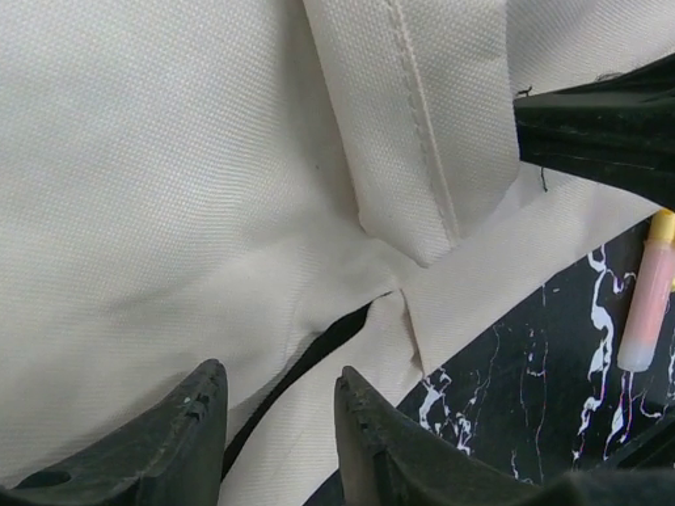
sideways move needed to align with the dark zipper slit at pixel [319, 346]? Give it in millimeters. 13 mm to the right.
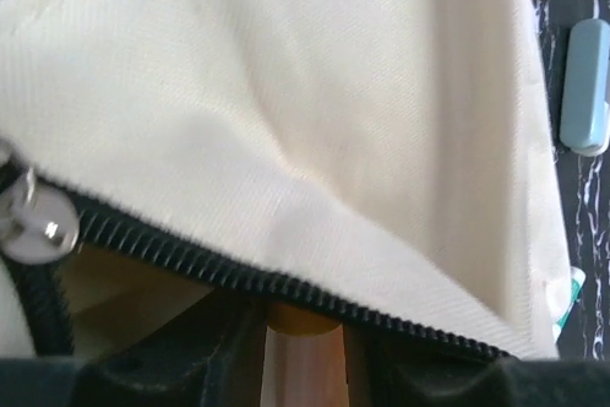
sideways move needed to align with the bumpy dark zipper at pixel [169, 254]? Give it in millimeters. 18 mm to the left.
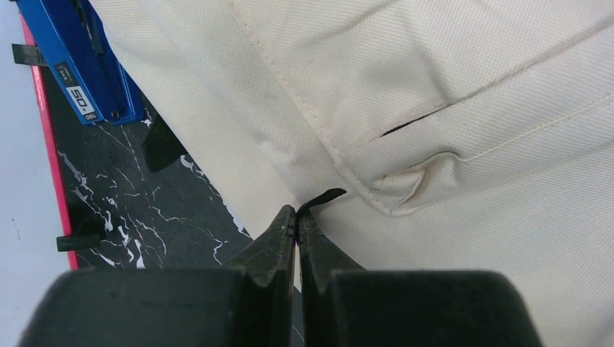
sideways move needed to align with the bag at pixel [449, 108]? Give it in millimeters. 52 mm to the right.
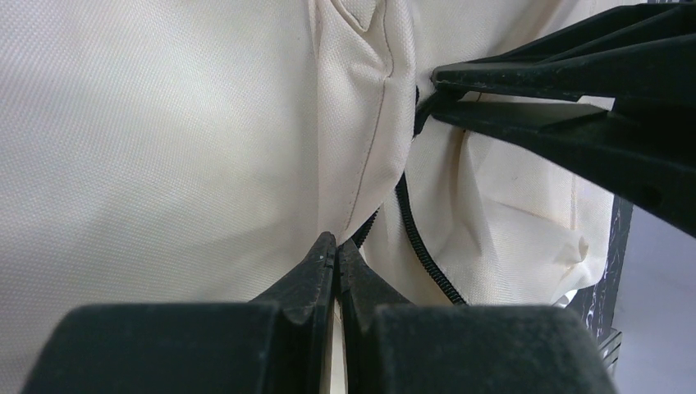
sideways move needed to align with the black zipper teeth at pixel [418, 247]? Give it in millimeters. 38 mm to the right.
